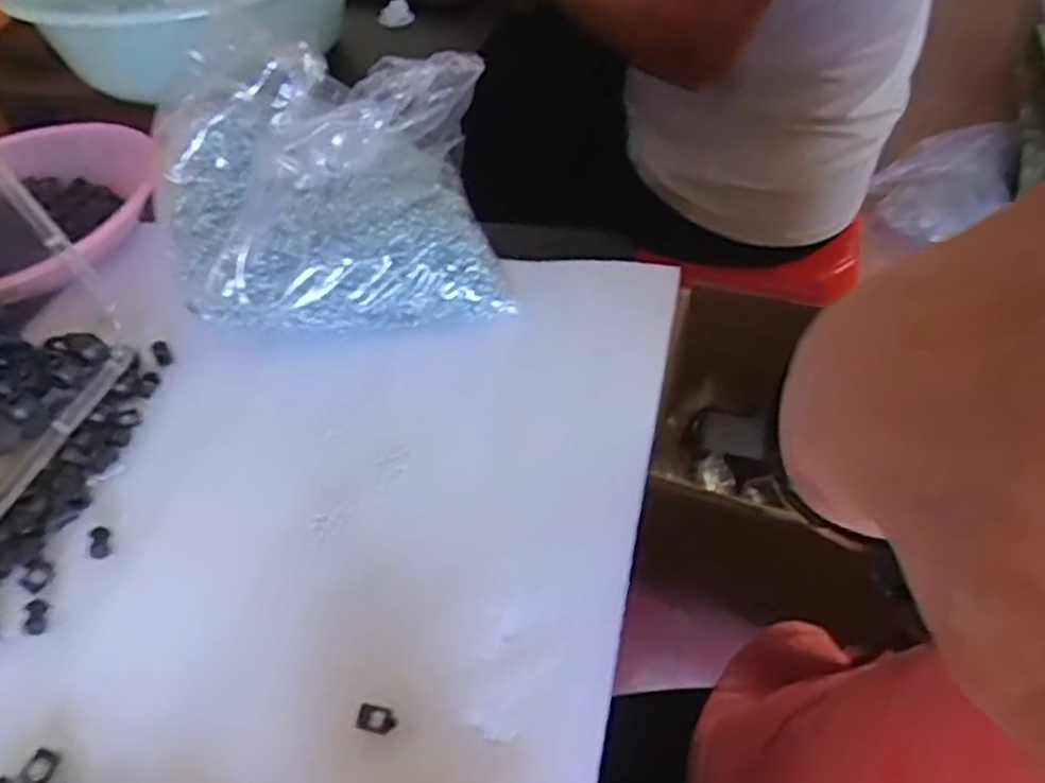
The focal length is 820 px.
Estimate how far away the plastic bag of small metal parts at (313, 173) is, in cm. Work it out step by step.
Edge pixels: (157, 214), (473, 214)
Physical size: about 17.6 cm
Size in pixels = 473 - 157 = 316 px
Depth = focal length * physical size / size in pixels = 820 * 17.6 / 316 = 45.7 cm
